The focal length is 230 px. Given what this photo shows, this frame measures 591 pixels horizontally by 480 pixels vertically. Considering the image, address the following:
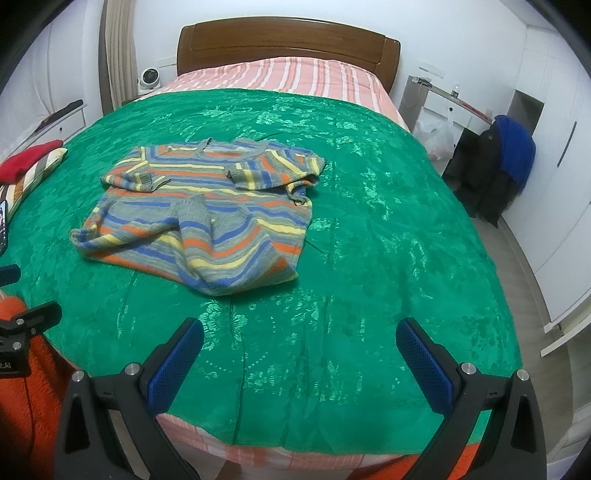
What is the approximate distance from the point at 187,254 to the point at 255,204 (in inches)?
5.14

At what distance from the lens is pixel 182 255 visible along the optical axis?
0.751 feet

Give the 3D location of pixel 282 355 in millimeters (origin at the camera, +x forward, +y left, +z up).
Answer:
(203, 15, -98)

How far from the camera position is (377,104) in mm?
1089

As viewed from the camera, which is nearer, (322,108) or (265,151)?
(265,151)

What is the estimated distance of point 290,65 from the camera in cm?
113.3

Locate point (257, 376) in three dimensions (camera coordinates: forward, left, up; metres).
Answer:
(0.188, 0.038, -0.115)

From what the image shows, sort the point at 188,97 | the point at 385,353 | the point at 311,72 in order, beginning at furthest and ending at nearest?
the point at 311,72, the point at 188,97, the point at 385,353

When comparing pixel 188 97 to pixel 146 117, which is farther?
pixel 188 97

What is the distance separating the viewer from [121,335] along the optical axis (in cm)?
18.0

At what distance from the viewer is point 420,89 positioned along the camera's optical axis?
117.2 centimetres

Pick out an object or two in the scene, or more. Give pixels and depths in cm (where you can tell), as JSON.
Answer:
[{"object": "headboard", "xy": [288, 41]}, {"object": "bedspread", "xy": [369, 240], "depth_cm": 31.3}, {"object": "white desk", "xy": [443, 107], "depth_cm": 110.2}, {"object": "striped sweater", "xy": [207, 211], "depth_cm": 26.2}]

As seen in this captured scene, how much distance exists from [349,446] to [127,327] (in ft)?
0.849

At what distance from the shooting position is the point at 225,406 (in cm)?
16.6

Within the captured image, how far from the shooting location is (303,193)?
0.352m

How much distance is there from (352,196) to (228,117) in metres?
0.494

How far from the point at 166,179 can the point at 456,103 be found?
1.778 m

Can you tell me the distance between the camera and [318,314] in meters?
0.232
